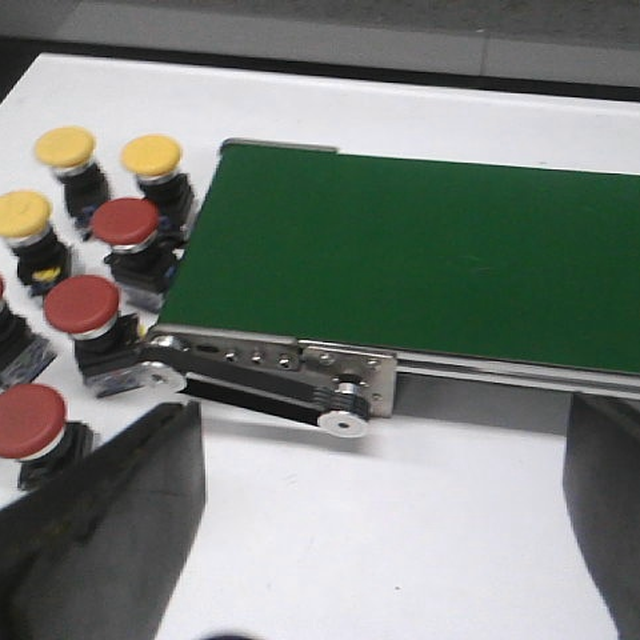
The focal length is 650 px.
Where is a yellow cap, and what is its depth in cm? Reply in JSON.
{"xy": [152, 154], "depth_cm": 41.7}
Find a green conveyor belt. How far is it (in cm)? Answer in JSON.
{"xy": [606, 272], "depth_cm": 36.9}
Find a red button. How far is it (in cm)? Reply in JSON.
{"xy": [23, 420], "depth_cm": 30.3}
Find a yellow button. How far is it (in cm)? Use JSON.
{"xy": [19, 214], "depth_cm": 38.4}
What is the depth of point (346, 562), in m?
0.338
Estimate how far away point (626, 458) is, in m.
0.098
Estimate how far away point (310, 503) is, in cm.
35.7
